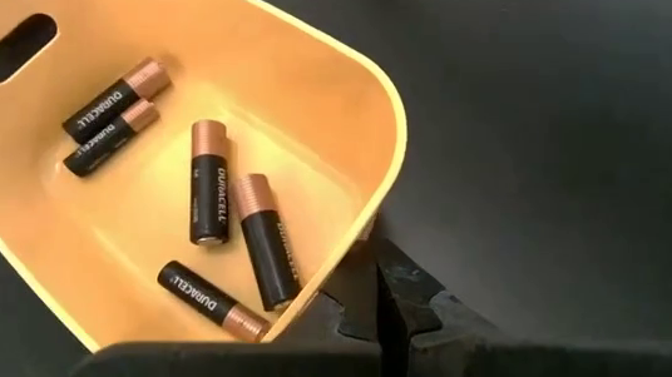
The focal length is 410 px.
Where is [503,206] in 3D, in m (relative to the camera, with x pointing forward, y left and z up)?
(0.157, -0.064, -0.007)

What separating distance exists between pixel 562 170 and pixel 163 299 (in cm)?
16.3

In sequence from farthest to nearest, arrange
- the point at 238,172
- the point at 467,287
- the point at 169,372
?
1. the point at 238,172
2. the point at 467,287
3. the point at 169,372

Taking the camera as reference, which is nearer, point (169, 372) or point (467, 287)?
point (169, 372)

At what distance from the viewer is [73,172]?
0.562 ft

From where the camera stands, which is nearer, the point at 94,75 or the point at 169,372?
the point at 169,372

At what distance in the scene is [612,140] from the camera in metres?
0.162

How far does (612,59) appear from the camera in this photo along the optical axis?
0.176 m

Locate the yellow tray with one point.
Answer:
(381,113)

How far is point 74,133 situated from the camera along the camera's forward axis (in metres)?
0.171

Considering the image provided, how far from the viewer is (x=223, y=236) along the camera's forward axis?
15.5 cm

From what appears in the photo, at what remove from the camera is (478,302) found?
0.144 meters

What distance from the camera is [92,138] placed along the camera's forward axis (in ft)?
0.574

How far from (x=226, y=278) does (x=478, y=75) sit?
13.8cm

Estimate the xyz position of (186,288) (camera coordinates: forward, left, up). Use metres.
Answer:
(0.147, 0.055, -0.037)

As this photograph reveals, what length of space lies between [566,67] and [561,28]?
2.2 centimetres

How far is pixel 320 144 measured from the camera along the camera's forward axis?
163 mm

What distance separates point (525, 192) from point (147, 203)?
15.5 cm
